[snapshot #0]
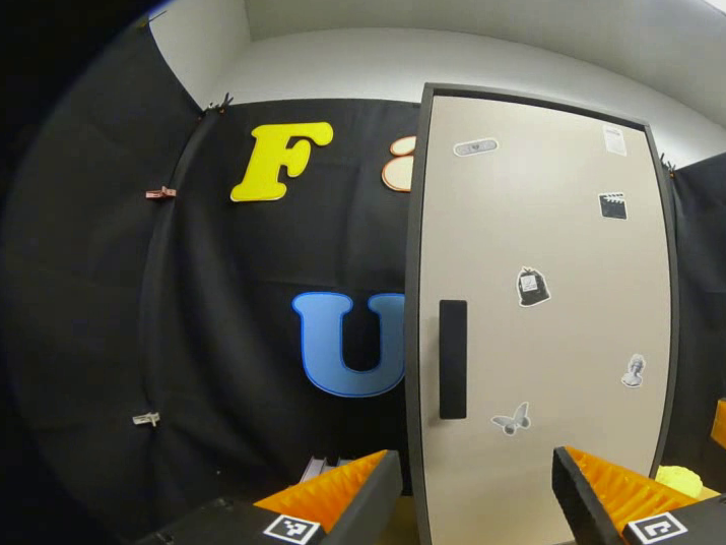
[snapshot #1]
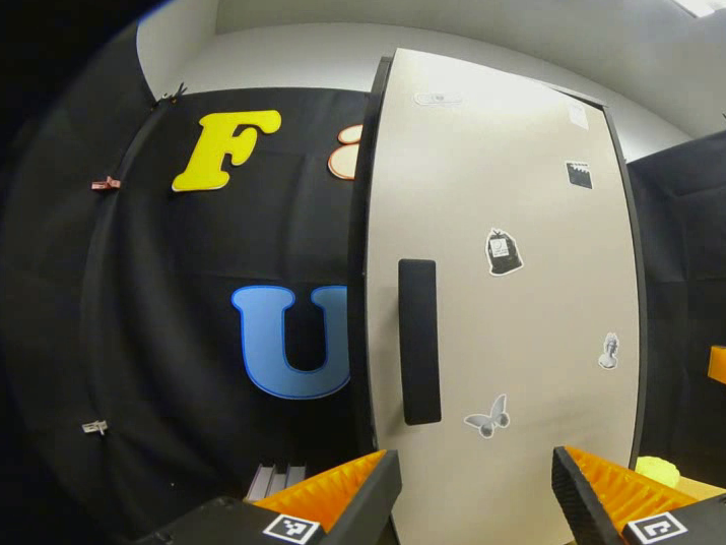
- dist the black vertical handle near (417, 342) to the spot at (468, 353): 5.1 centimeters
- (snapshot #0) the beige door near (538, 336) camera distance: 33.0 centimeters
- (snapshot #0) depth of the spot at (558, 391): 31.2 centimeters
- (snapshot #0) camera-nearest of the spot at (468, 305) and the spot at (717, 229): The spot at (468, 305)
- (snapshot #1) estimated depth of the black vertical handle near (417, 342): 27.4 centimeters
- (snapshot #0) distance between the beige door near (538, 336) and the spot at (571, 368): 6.5 centimeters
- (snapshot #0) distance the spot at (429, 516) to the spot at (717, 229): 155.8 centimeters
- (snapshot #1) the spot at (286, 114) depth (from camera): 92.1 centimeters
